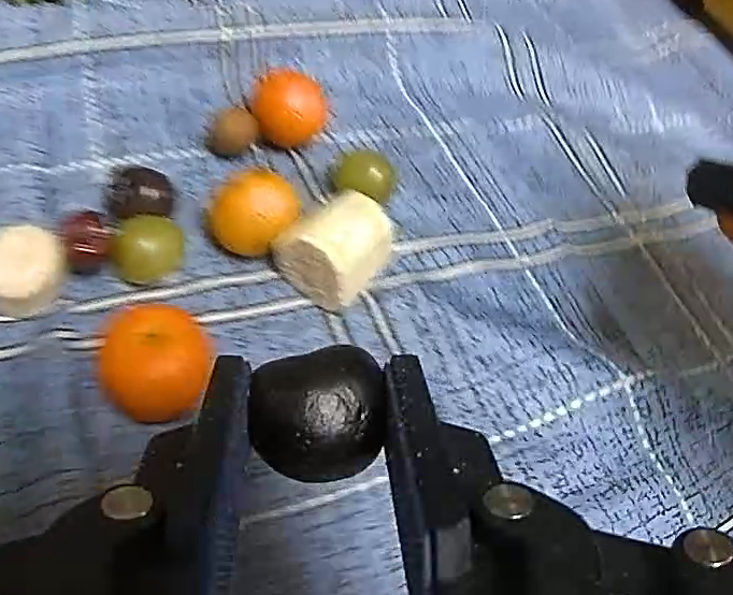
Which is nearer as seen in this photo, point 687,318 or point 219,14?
point 687,318

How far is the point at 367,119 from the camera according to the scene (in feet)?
1.014

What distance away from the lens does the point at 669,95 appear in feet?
1.256

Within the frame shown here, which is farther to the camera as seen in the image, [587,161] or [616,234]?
[587,161]

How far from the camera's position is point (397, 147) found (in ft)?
0.986

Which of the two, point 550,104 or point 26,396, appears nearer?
point 26,396

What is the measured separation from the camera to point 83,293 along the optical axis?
0.703 feet

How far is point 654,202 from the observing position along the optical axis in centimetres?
31.6

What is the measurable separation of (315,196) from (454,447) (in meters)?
0.190

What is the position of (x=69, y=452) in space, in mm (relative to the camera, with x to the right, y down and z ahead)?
(-87, 49, 180)

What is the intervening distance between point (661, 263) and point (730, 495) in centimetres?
11.6

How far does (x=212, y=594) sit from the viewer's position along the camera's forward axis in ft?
0.238

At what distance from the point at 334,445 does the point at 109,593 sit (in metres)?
0.061

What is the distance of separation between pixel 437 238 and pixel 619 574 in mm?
204

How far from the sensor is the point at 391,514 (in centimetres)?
19.4

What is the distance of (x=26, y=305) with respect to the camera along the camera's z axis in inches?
7.86

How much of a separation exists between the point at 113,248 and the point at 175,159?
6.8 cm

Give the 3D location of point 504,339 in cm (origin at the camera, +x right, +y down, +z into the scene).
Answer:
(5.1, 1.6, 24.1)

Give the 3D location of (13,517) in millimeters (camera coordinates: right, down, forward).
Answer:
(-99, 67, 163)

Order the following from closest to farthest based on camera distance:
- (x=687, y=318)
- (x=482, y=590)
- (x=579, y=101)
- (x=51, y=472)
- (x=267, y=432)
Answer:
(x=482, y=590) < (x=267, y=432) < (x=51, y=472) < (x=687, y=318) < (x=579, y=101)

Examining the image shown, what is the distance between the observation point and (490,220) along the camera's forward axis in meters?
0.282

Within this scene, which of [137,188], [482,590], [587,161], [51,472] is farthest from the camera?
[587,161]

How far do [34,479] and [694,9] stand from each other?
270.4cm
